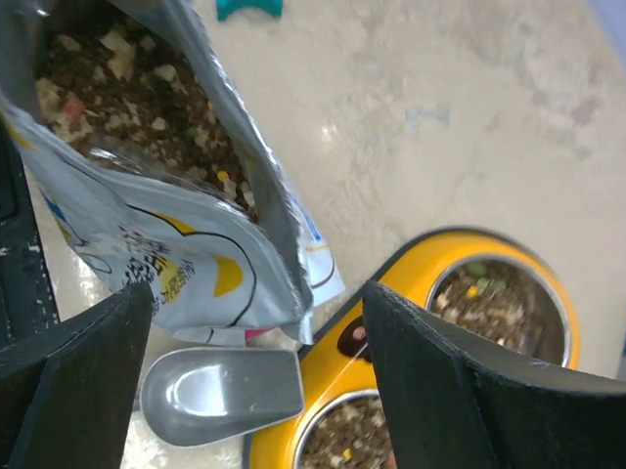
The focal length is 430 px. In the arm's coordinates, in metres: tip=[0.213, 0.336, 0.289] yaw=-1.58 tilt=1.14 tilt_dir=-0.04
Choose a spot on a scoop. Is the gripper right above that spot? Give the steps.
Scoop: at (218, 393)
Where the gripper would land: (238, 358)
Error right in the image ≈ -0.019 m
Error up in the image ≈ -0.032 m
Image right, in the arm's axes = (cos(yaw), sin(yaw)) = (cos(-1.58), sin(-1.58)) = (-0.009, -1.000)
Image up, in the arm's axes = (-sin(yaw), cos(yaw)) = (1.000, -0.009)
Move = error right · image right + error up · image up = -0.019 · (-0.009, -1.000) + (-0.032) · (1.000, -0.009) = (-0.032, 0.019) m
Target = tip + move = (0.213, 0.336) + (-0.032, 0.019) = (0.181, 0.355) m
Length of the move = √((-0.032)² + 0.019²) = 0.037 m
Lined up (within 0.02 m)? 0.037 ≥ 0.02, so no
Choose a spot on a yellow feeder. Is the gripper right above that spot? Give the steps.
Yellow feeder: at (338, 376)
Where the gripper would land: (238, 358)
Error right in the image ≈ 0.085 m
Error up in the image ≈ -0.018 m
Image right, in the arm's axes = (cos(yaw), sin(yaw)) = (cos(-1.58), sin(-1.58)) = (-0.009, -1.000)
Image up, in the arm's axes = (-sin(yaw), cos(yaw)) = (1.000, -0.009)
Move = error right · image right + error up · image up = 0.085 · (-0.009, -1.000) + (-0.018) · (1.000, -0.009) = (-0.019, -0.085) m
Target = tip + move = (0.213, 0.336) + (-0.019, -0.085) = (0.194, 0.251) m
Length of the move = √((-0.019)² + (-0.085)²) = 0.087 m
Lined up (within 0.02 m)? 0.087 ≥ 0.02, so no
